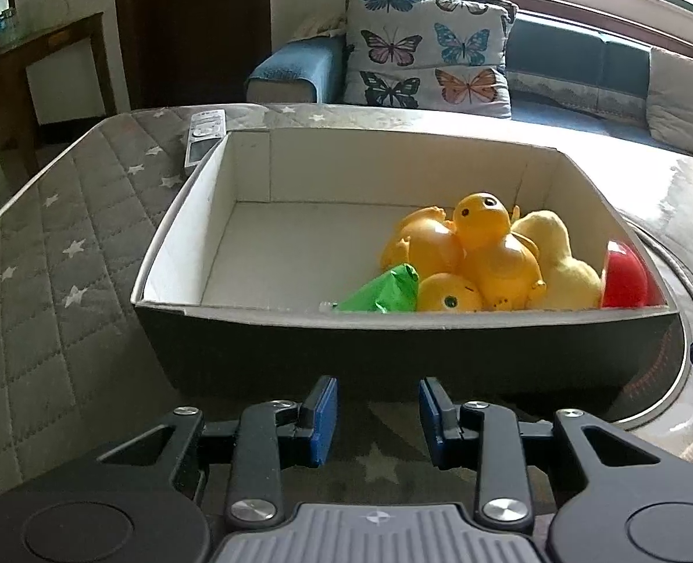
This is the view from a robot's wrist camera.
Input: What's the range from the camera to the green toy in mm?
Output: 200
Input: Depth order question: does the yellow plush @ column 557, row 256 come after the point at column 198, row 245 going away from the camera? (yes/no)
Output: no
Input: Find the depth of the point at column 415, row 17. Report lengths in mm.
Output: 1363
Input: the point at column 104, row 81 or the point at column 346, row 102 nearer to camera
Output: point at column 346, row 102
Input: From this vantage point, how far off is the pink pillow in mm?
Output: not in frame
